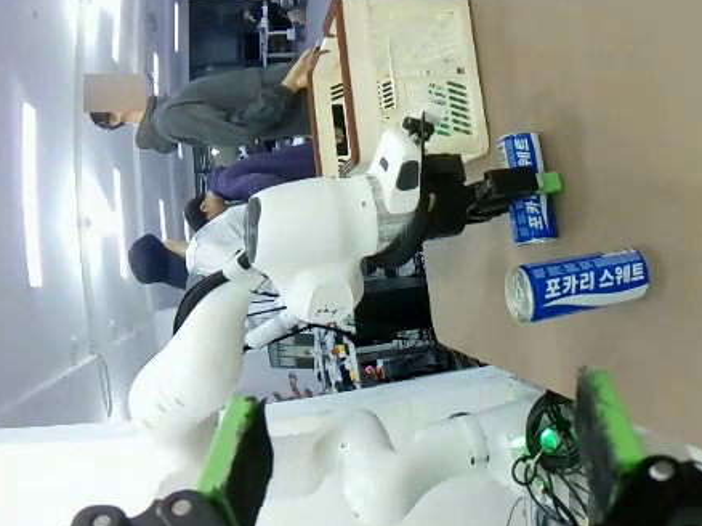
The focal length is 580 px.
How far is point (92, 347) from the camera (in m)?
3.540
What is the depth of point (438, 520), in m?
1.605
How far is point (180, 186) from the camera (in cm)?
541.2
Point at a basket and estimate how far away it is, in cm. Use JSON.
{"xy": [393, 60], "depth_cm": 79.0}
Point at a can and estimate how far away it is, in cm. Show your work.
Location: (561, 287)
Edges: (572, 256), (581, 310)
Apparent size = √((581 − 572)² + (310 − 256)²) = 55 px
Actual size ≈ 4.9 cm
Distance from the camera = focal length × actual size ÷ apparent size = 580 × 4.9 ÷ 55 = 51.7 cm
